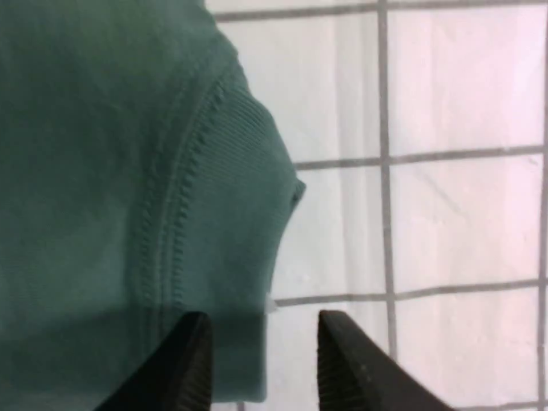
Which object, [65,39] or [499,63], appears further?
[499,63]

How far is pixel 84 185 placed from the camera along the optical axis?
12.1 centimetres

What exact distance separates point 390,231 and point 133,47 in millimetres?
95

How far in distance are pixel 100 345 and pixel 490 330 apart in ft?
0.412

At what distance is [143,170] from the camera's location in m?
0.121

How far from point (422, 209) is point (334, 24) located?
0.062 meters

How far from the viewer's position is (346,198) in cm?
16.2

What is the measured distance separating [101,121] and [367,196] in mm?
83

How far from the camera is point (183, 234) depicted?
0.124m

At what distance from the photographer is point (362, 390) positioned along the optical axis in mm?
83

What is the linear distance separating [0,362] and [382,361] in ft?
0.304

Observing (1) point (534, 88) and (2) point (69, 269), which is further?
(1) point (534, 88)

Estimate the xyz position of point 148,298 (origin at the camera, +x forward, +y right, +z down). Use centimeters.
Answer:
(12.6, -3.1, 2.3)

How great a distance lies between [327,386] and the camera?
0.109 metres

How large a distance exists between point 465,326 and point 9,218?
142 mm

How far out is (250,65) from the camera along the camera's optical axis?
150 millimetres

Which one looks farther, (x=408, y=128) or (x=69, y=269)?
(x=408, y=128)

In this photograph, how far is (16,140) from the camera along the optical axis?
0.117 meters

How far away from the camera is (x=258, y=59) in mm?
150

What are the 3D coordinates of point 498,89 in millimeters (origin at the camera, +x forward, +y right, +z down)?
(160, 67, -35)

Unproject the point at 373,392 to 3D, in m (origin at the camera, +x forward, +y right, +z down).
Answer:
(0.081, 0.015, 0.029)
